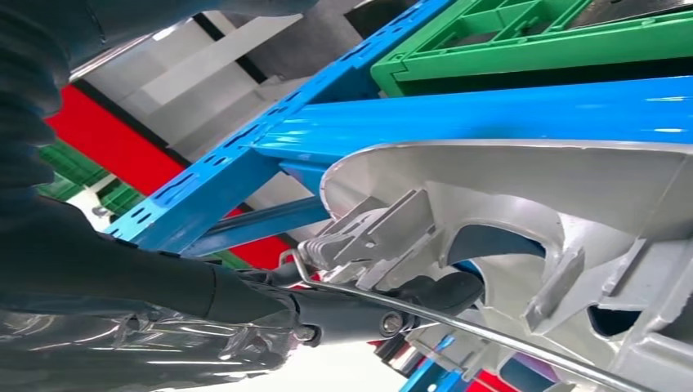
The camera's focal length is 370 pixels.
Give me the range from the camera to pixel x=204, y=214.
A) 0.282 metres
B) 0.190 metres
A
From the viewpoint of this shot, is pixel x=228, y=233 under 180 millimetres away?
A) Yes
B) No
B
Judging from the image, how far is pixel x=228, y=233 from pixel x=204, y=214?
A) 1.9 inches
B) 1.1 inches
B
